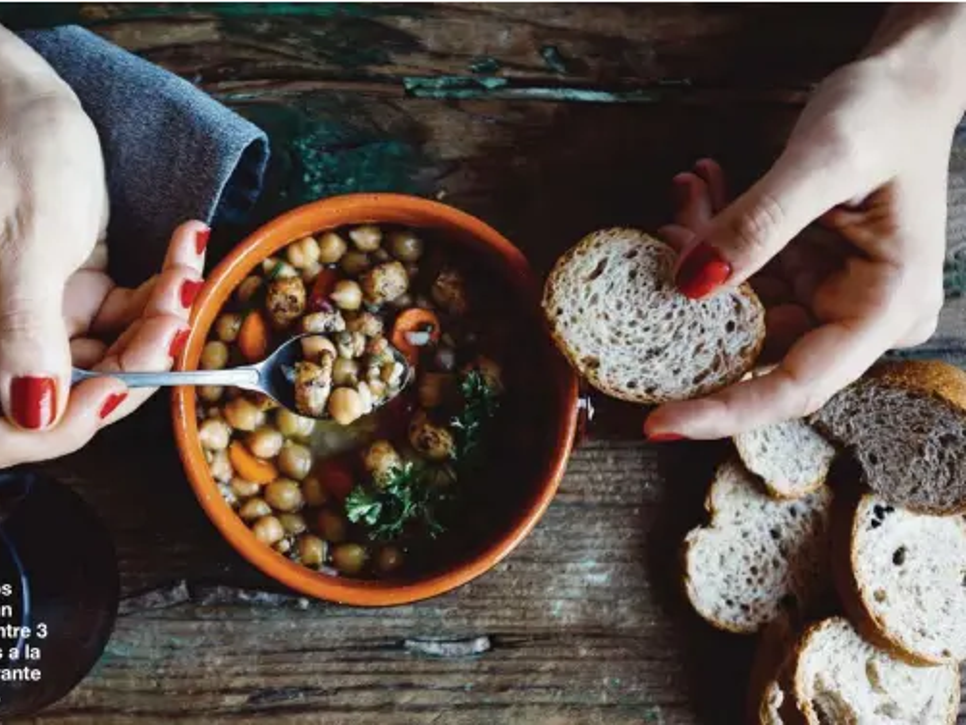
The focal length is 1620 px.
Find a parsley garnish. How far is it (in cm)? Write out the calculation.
Pixel: (423, 479)
Edges: (369, 537), (496, 392)
Size in pixels = sqrt((496 - 369)^2 + (537 - 392)^2) = 193 px
Real size: about 7.6 cm
Distance = focal length * real size / size in pixels = 1620 * 7.6 / 193 = 63.8 cm
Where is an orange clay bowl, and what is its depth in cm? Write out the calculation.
Pixel: (531, 436)
Edges: (295, 209), (492, 563)
Size in pixels = sqrt((492 - 295)^2 + (563 - 209)^2) = 405 px
Real size: about 15.8 cm
Distance = focal length * real size / size in pixels = 1620 * 15.8 / 405 = 63.2 cm
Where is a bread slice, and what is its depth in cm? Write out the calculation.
Pixel: (646, 321)
Edges: (548, 280), (752, 365)
Size in pixels = sqrt((752 - 548)^2 + (365 - 280)^2) = 221 px
Real size: about 8.6 cm
Distance = focal length * real size / size in pixels = 1620 * 8.6 / 221 = 63.0 cm
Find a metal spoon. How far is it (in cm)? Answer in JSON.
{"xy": [243, 376], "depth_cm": 62.4}
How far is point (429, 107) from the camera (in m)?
0.684
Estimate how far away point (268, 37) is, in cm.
68.4
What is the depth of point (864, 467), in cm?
65.2
